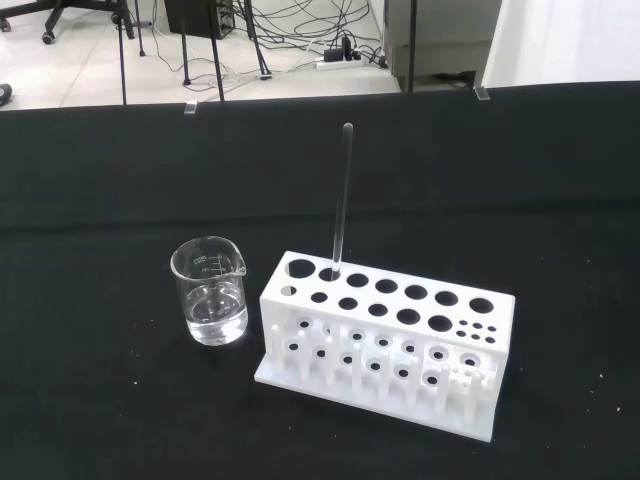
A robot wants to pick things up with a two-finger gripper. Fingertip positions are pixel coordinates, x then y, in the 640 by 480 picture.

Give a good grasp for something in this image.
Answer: [[165, 288], [253, 269]]

